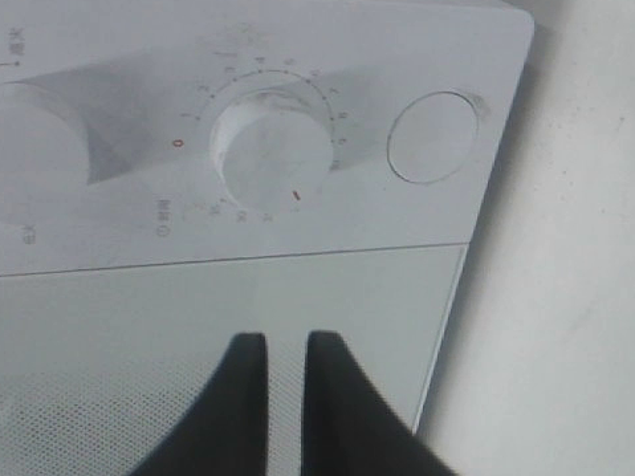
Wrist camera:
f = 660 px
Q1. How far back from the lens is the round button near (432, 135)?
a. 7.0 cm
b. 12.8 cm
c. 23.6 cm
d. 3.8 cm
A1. c

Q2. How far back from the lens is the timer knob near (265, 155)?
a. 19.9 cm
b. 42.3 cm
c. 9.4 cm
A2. a

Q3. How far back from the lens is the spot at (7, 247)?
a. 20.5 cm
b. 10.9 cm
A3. a

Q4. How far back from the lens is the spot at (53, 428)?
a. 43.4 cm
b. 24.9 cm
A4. b

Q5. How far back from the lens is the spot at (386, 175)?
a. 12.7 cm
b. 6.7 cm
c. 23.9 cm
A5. c

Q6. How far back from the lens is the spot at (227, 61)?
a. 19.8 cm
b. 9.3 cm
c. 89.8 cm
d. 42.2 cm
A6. a

